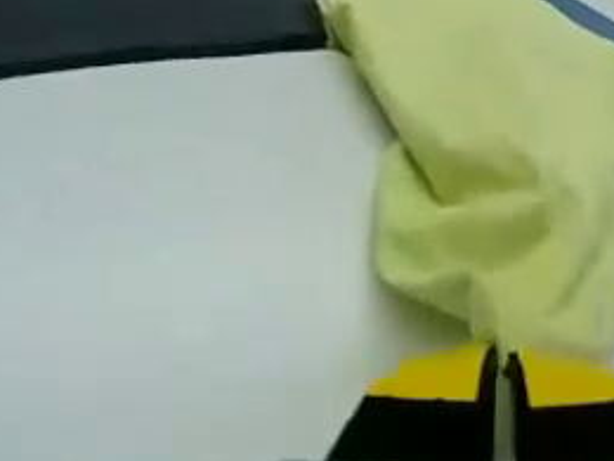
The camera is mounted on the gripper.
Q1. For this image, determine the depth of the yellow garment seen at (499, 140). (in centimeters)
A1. 20.5 centimetres

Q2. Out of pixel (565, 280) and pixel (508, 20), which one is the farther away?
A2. pixel (508, 20)

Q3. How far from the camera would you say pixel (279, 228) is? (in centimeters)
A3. 18.3 centimetres

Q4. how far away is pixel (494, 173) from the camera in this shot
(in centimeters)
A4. 19.8 centimetres

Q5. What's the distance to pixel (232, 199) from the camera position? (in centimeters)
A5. 18.4 centimetres

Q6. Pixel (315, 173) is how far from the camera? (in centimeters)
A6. 20.2 centimetres

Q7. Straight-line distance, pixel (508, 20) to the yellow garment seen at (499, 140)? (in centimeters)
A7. 17.6 centimetres

